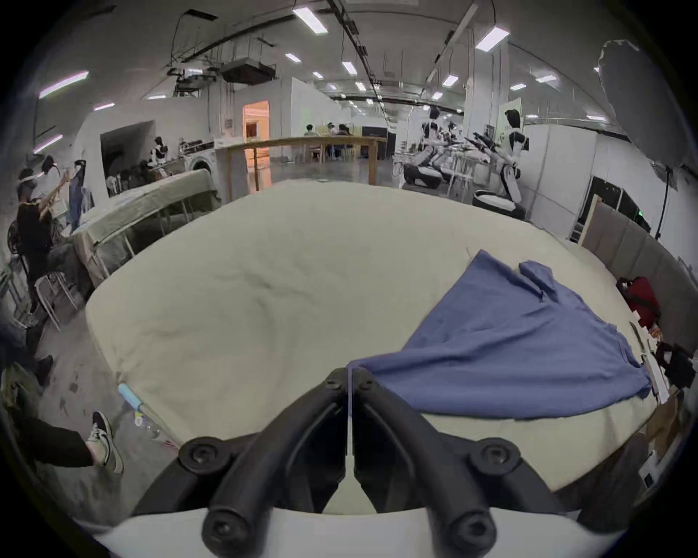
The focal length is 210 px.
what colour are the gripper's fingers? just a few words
black or dark grey
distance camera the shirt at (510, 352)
20.4cm
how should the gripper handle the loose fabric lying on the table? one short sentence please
pinch it gently by an edge or corner and lift slowly so it doesn't bunch up.
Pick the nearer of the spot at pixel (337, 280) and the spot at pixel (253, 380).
the spot at pixel (253, 380)
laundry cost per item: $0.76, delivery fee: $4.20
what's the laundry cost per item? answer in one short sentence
the laundry cost is $0.76 per item.
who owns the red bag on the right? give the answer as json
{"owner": null, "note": "can't tell from the photo"}
